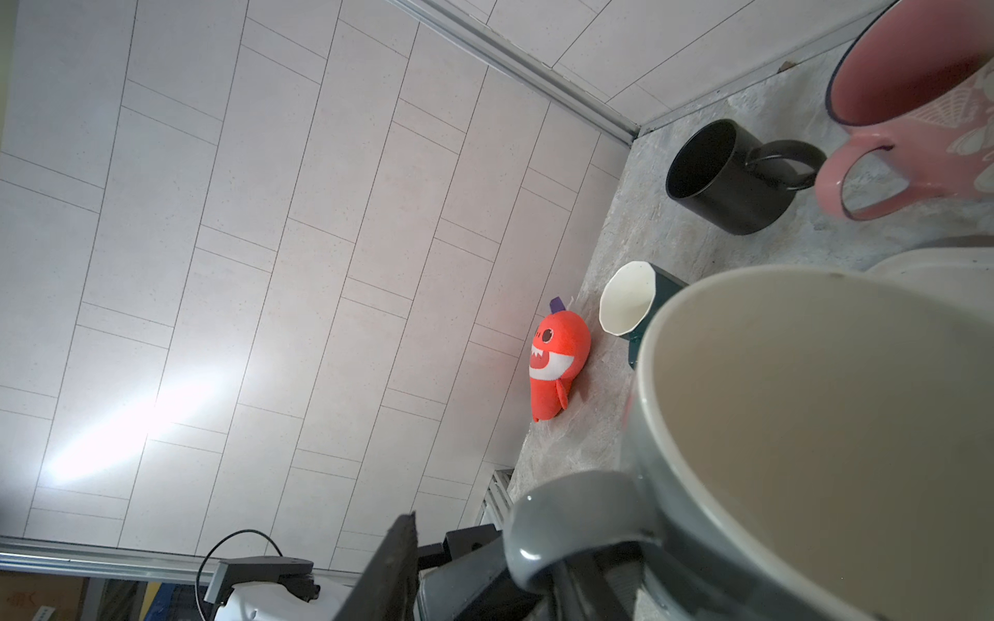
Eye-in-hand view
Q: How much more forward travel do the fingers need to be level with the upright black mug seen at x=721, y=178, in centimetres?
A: 31.7
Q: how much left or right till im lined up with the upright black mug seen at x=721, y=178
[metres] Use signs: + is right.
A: +0.239
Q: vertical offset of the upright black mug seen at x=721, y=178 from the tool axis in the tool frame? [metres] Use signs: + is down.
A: -0.059
